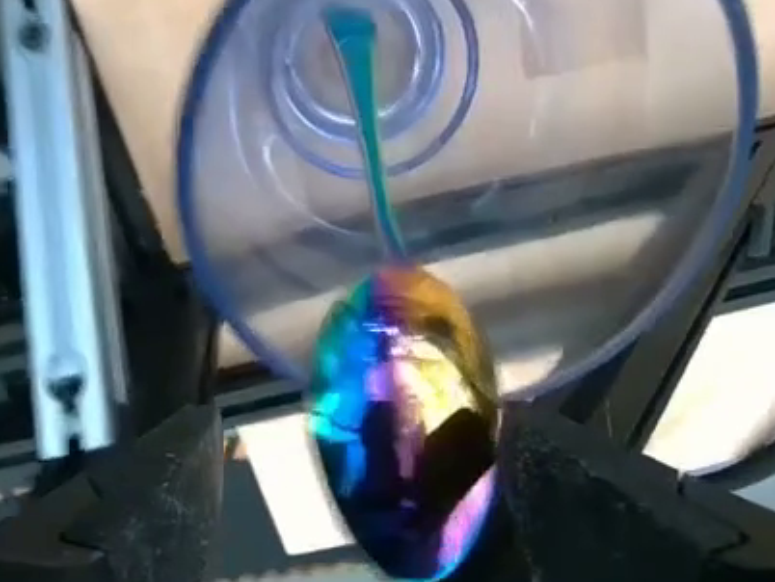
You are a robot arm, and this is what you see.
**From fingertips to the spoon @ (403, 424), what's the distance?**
It's 0.010 meters.

